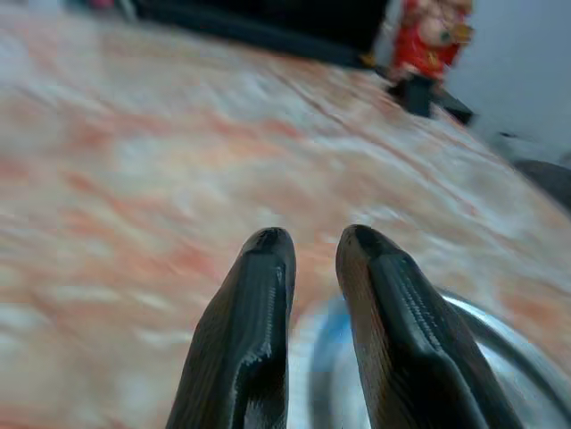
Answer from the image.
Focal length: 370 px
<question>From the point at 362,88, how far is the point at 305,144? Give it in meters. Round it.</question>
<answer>~0.37 meters</answer>
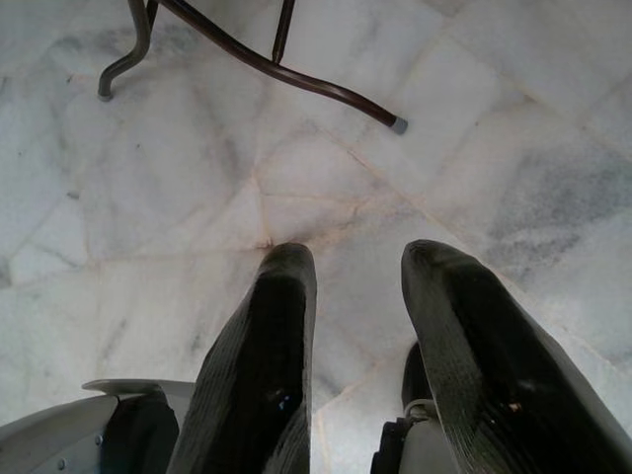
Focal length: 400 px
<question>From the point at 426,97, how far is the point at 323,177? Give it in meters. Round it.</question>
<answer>~0.23 meters</answer>
